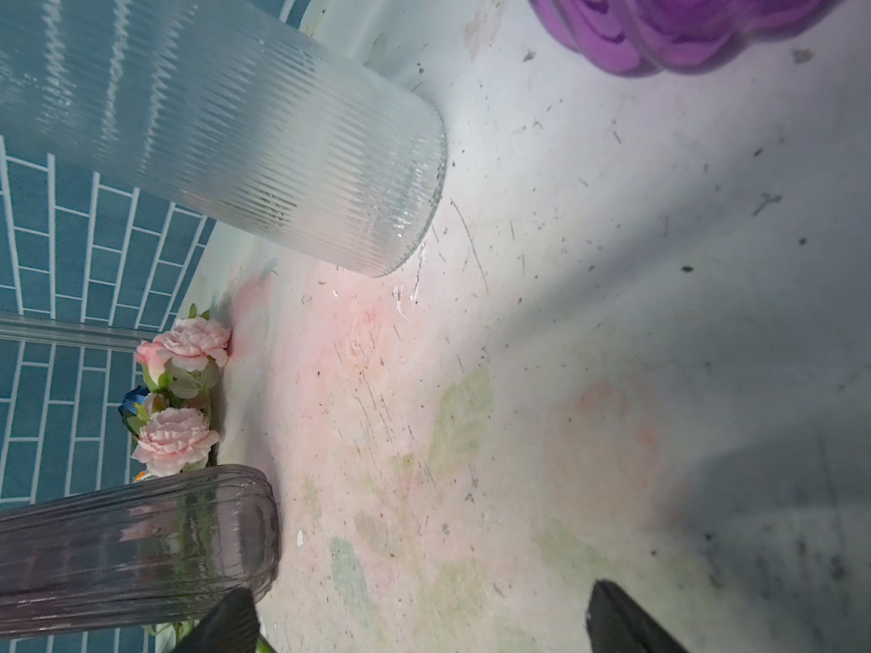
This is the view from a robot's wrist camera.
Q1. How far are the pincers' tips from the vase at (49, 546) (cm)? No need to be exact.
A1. Distance from the claw tips to the vase at (49, 546) is estimated at 27 centimeters.

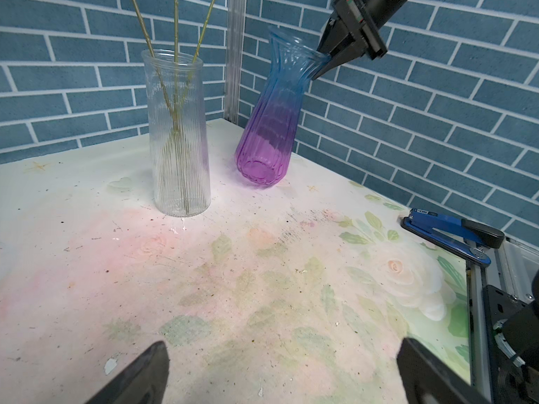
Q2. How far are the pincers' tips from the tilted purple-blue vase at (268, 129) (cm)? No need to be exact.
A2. Distance from the claw tips to the tilted purple-blue vase at (268, 129) is estimated at 35 centimeters.

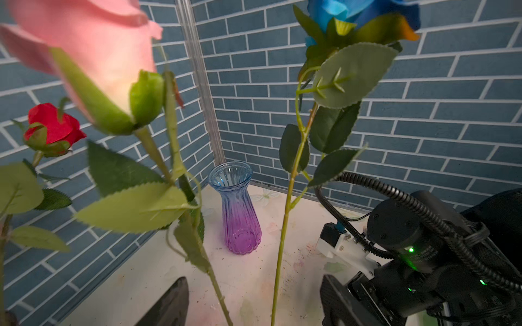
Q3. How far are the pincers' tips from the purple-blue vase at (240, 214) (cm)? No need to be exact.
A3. Distance from the claw tips to the purple-blue vase at (240, 214) is estimated at 35 centimeters.

